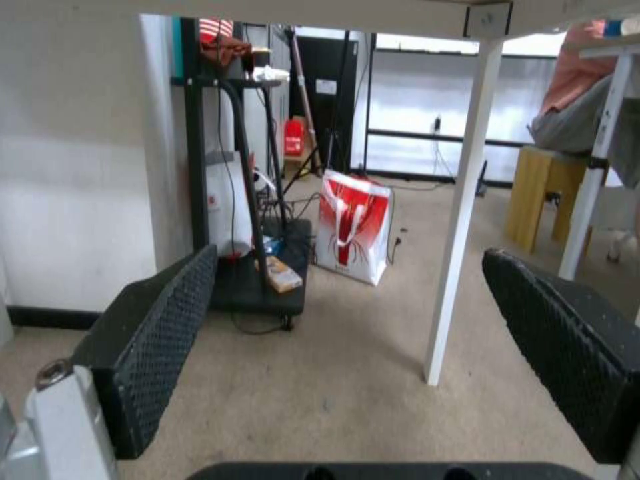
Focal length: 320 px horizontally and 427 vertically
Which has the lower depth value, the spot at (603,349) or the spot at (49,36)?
spot at (603,349)
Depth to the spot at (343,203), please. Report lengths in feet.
4.4
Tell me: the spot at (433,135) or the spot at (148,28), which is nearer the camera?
spot at (148,28)
